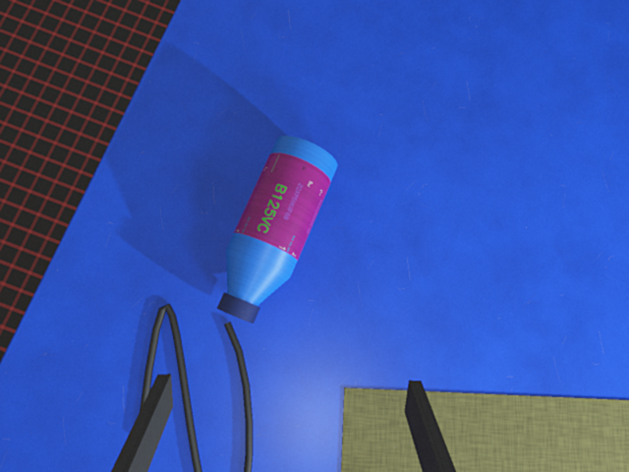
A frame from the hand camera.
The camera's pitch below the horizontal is 79°.
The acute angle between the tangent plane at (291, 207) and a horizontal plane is 17°.
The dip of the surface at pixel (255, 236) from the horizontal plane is 18°.
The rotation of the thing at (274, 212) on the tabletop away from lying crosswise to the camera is 67°.
